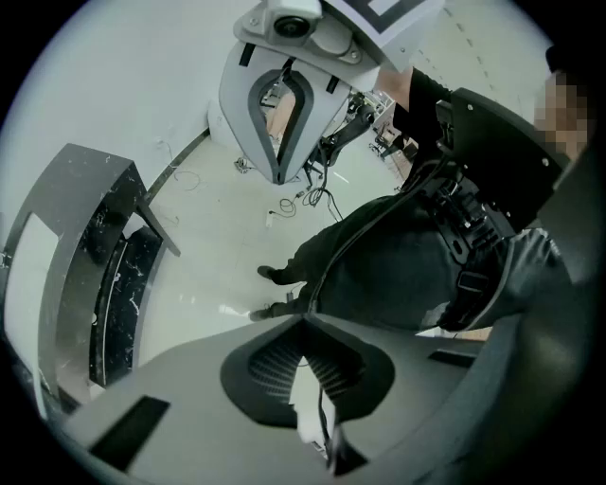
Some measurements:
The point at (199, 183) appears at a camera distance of 4.6 feet.
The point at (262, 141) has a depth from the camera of 0.3 feet.
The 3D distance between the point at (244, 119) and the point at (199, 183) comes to 6.1 feet.
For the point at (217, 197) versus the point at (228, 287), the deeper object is the point at (217, 197).
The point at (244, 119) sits 0.3 feet from the camera.
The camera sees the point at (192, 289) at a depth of 3.5 feet.
